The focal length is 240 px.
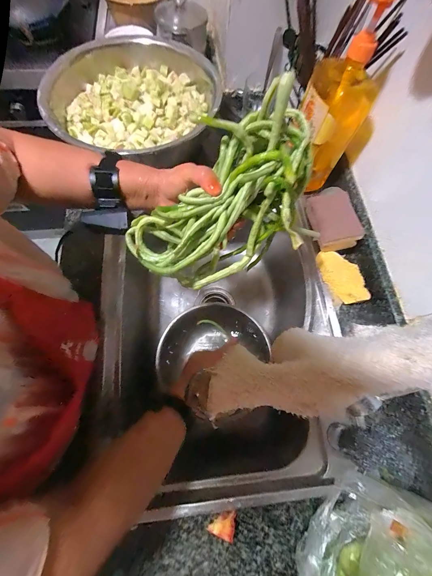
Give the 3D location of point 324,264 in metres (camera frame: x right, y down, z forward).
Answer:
(0.202, -0.043, 0.452)

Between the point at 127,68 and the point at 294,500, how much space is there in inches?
34.50

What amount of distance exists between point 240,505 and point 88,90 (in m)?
0.805

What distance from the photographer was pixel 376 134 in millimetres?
529

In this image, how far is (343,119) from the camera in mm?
408

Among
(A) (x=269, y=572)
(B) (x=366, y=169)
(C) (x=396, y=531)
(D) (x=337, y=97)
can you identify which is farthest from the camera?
(B) (x=366, y=169)

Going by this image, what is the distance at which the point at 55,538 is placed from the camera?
18.5 centimetres

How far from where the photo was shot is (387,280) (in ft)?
1.388

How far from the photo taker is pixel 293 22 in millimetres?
414

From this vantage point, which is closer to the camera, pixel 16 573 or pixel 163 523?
pixel 16 573

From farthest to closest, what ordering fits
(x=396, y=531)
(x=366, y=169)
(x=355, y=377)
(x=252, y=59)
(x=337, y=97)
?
1. (x=366, y=169)
2. (x=252, y=59)
3. (x=337, y=97)
4. (x=396, y=531)
5. (x=355, y=377)

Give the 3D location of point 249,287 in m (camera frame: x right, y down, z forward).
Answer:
(0.091, -0.002, 0.669)

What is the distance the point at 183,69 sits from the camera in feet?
1.717

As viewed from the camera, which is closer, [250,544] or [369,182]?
[250,544]

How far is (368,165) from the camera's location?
1.990 ft

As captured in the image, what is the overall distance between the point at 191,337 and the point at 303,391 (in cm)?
44.8

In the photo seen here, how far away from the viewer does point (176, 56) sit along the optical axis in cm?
51.5

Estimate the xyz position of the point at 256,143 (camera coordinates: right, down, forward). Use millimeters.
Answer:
(44, -157, 263)

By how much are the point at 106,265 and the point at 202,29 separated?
0.576 metres

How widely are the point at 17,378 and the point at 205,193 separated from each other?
10.25 inches

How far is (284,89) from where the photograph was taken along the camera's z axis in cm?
20.8

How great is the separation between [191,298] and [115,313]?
0.787 feet

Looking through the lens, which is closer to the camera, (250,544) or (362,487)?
(362,487)
